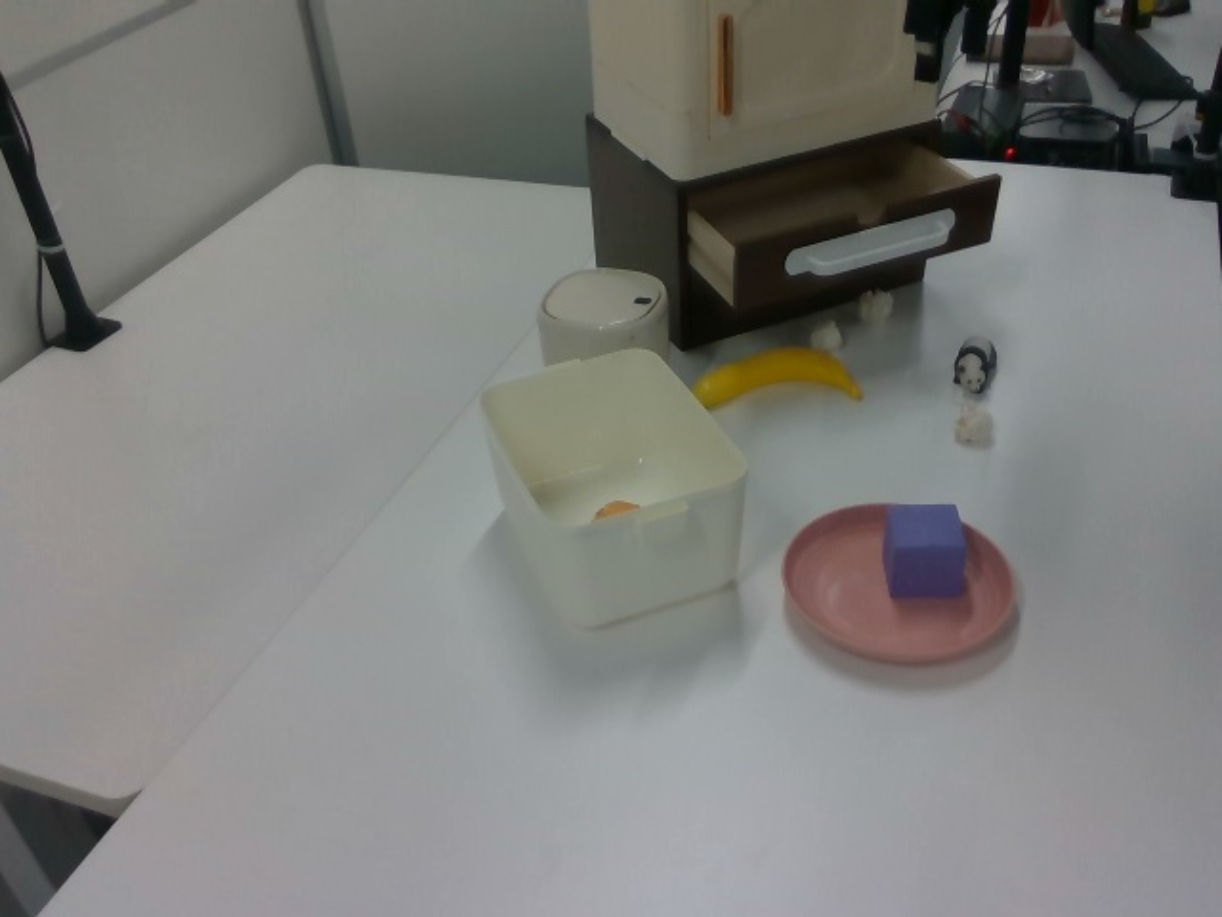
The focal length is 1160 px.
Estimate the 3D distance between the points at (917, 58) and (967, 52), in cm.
10.2
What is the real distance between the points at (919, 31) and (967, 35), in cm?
12.2
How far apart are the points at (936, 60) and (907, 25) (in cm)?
4.5
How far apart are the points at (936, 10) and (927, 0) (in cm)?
1.1
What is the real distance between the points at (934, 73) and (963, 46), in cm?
9.4
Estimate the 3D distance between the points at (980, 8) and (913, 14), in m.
0.116
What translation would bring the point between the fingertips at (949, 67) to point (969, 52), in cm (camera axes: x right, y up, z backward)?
2.5, 2.3, -2.7
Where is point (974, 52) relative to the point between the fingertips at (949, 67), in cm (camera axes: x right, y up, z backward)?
3.0, 2.2, -2.3
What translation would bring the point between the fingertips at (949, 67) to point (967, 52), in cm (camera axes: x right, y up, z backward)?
2.4, 2.4, -2.8
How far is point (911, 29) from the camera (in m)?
0.982
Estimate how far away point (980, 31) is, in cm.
106.5
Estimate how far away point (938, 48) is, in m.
1.001
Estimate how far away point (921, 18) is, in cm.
99.8
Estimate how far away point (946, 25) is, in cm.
99.1
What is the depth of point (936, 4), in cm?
96.3
